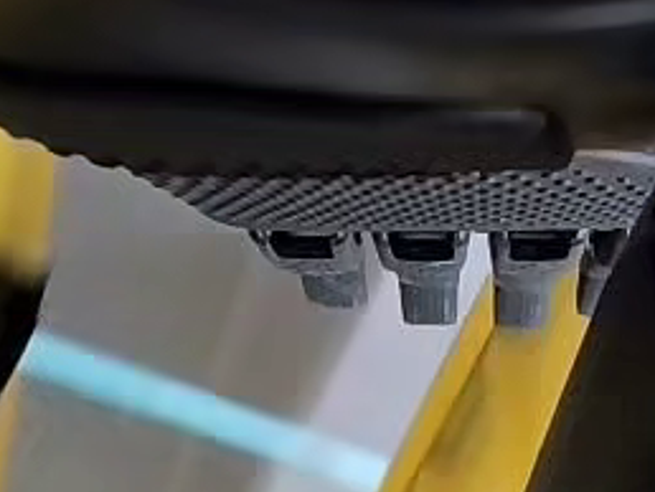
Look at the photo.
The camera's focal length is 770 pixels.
Between pixel (344, 201) and pixel (371, 150), which is at greater depth?
=> pixel (344, 201)
Is the camera closer to pixel (90, 105) than to pixel (227, 199)? Yes or no?
=> yes
What's the camera's distance to pixel (590, 470) in centimeters?
=> approximately 6.1 centimeters
In this picture, how far from the camera is pixel (519, 115) in centimeters?
=> approximately 6.1 centimeters
